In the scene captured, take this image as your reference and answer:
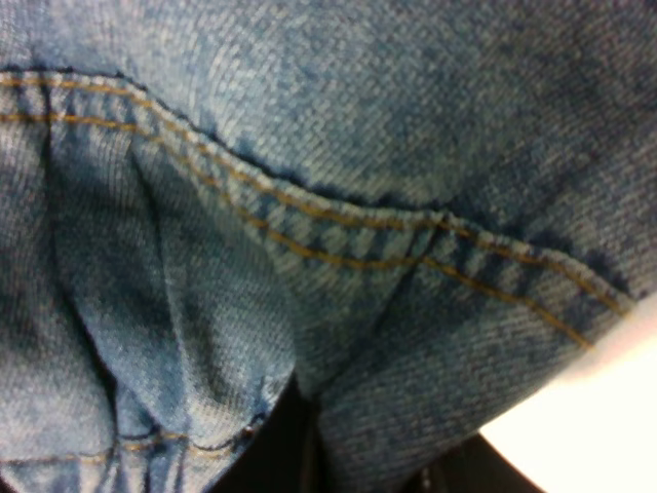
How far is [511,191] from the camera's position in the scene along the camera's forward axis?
3.63 inches

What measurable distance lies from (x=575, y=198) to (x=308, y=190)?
0.039m

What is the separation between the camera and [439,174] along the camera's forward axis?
9.1 cm

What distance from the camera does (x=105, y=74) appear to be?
102 millimetres

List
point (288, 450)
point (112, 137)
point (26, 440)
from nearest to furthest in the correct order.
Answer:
point (288, 450) → point (112, 137) → point (26, 440)

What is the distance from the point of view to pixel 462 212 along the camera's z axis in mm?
94

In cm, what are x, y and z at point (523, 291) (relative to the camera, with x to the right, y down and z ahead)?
(2.9, 0.7, 9.3)

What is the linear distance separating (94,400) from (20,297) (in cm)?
2.4

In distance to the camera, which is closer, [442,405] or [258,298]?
[442,405]

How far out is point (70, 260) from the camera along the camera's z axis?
0.115 meters

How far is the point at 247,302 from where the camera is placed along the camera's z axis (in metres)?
0.110

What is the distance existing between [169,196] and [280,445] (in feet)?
0.158

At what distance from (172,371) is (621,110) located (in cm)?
8.8

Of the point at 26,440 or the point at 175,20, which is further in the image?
the point at 26,440

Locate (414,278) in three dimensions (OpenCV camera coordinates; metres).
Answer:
(0.013, 0.005, 0.095)

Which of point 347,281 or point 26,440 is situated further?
point 26,440

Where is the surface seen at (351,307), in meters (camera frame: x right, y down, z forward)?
(0.003, 0.010, 0.097)

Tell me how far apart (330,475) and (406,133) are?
49 mm

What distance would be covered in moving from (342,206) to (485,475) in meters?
0.041

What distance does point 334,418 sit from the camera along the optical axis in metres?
0.087

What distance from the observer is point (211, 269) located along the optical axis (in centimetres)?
11.0

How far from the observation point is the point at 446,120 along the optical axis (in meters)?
0.088

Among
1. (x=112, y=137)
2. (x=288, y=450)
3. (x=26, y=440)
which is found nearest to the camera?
(x=288, y=450)
